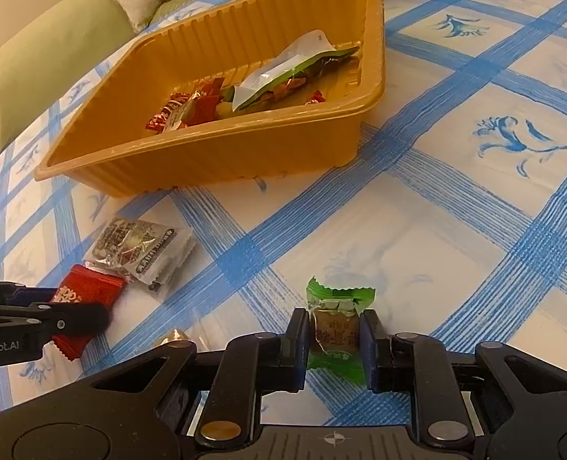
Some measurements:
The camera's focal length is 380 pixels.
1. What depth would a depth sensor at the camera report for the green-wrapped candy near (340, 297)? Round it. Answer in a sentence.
That's 14 cm.
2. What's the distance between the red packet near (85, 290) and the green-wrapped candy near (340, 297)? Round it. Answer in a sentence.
The distance is about 17 cm.
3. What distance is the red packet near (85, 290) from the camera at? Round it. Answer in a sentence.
I'd say 23 cm.
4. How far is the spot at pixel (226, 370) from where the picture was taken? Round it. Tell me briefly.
Maybe 8 cm.
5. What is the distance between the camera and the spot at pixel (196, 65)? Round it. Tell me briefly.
About 38 cm.
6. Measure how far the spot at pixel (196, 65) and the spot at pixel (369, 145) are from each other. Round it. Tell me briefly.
Just about 24 cm.
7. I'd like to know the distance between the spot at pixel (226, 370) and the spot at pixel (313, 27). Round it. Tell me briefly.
Around 33 cm, point to point.
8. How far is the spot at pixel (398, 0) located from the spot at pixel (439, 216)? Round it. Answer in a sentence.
That's roughly 31 cm.
